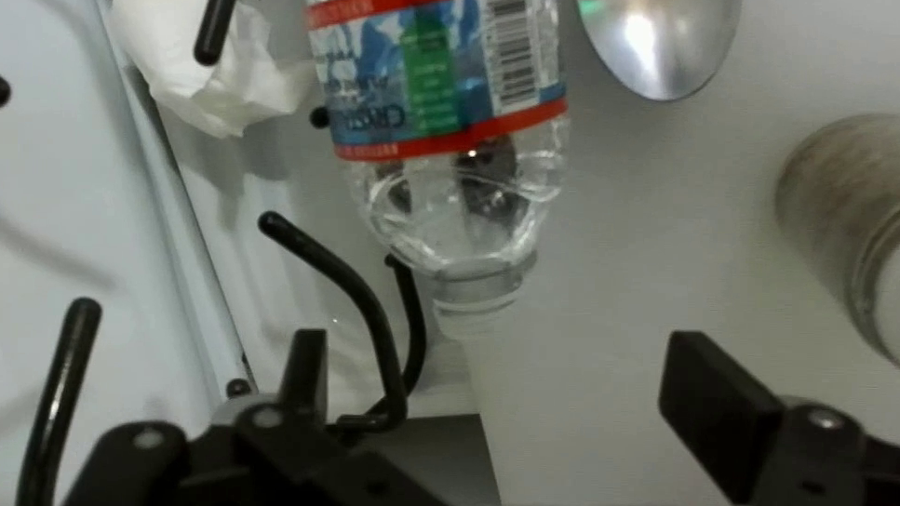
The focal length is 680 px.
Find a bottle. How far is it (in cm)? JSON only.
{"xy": [432, 21], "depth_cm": 15.8}
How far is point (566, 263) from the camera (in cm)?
23.4
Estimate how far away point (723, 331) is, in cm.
22.5
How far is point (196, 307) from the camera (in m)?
0.29
